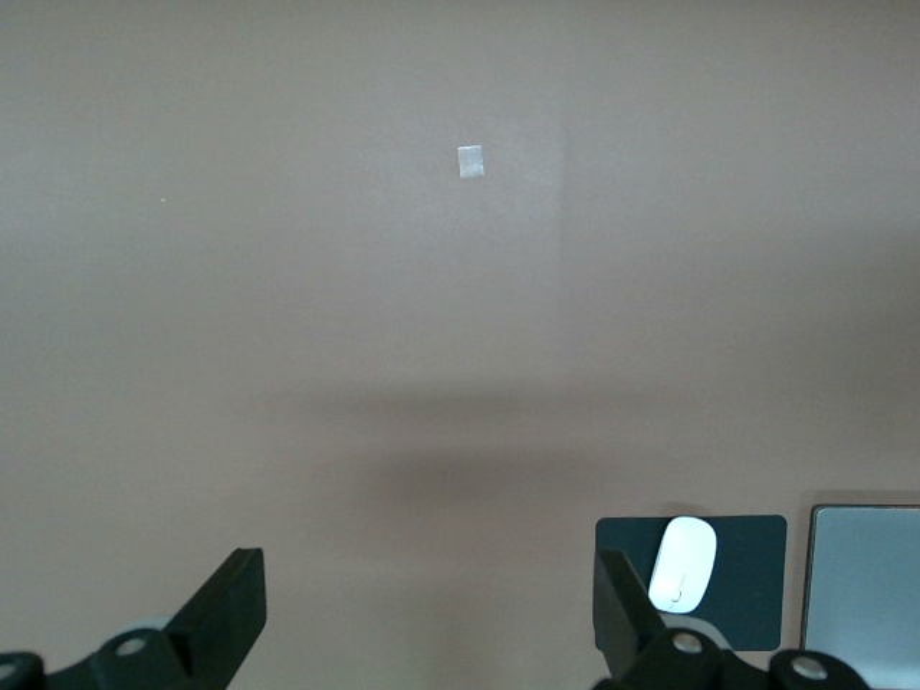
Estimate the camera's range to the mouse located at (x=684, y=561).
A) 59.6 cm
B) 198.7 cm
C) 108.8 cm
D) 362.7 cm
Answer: A
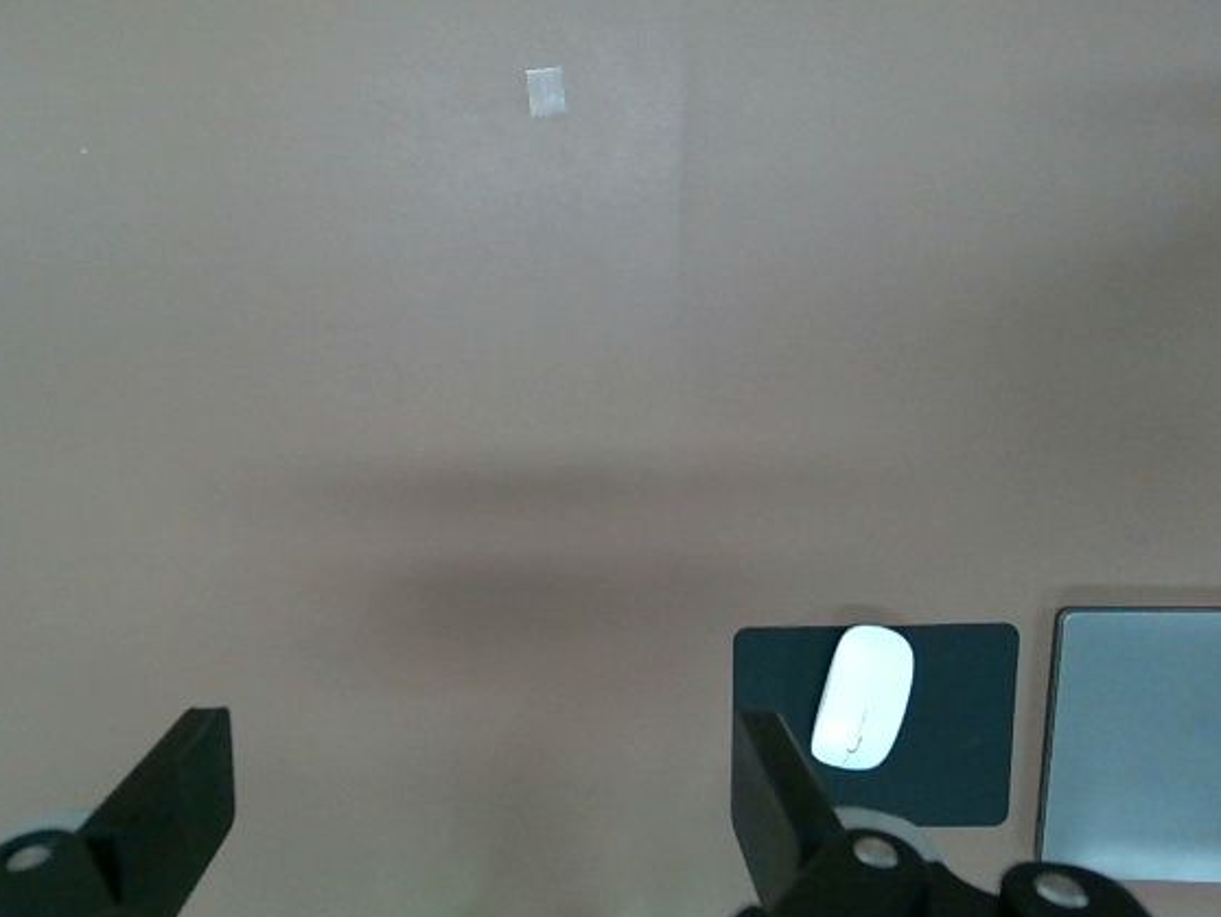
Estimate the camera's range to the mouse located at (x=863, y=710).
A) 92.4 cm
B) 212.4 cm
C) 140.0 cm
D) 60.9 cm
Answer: D
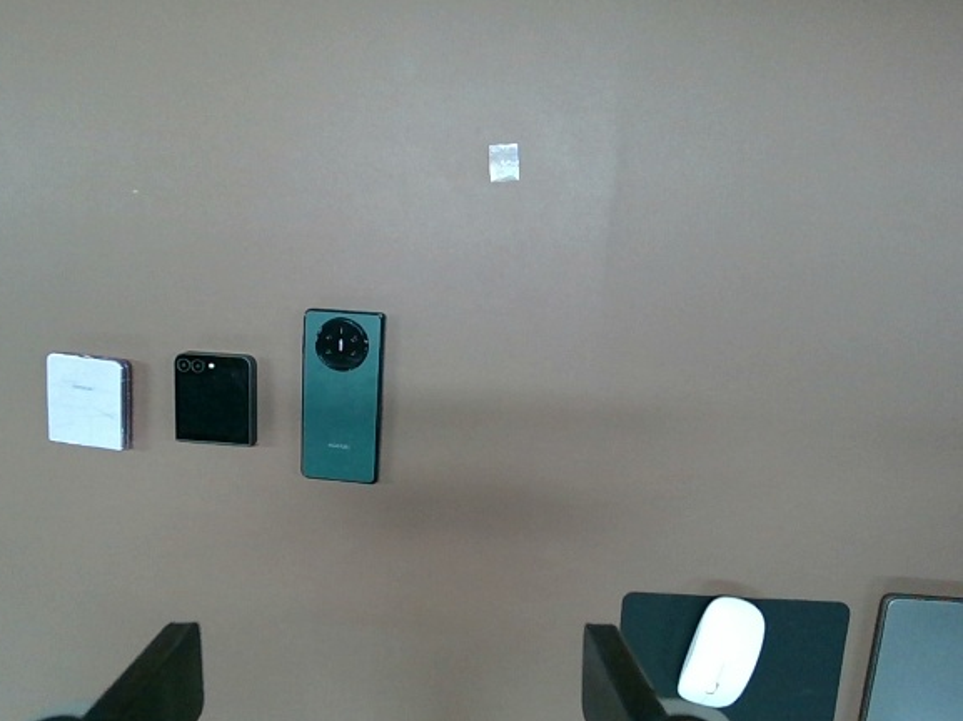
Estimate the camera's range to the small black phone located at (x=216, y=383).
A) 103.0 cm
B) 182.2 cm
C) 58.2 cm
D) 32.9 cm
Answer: C
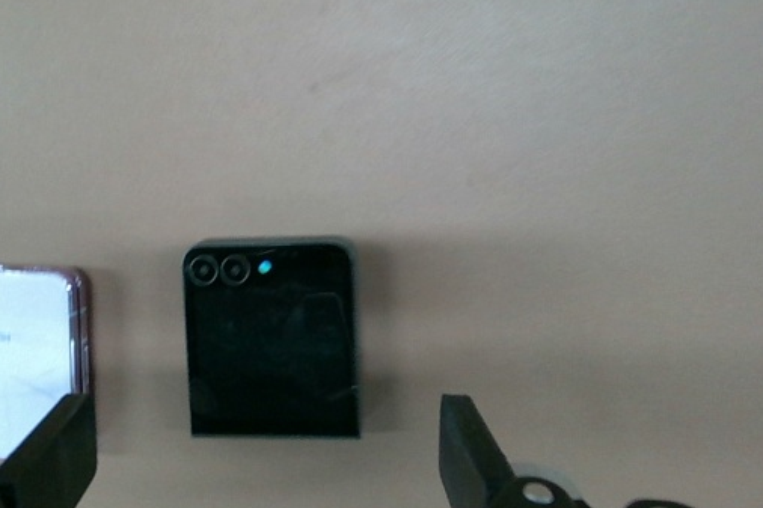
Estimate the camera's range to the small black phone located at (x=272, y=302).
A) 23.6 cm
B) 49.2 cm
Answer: A
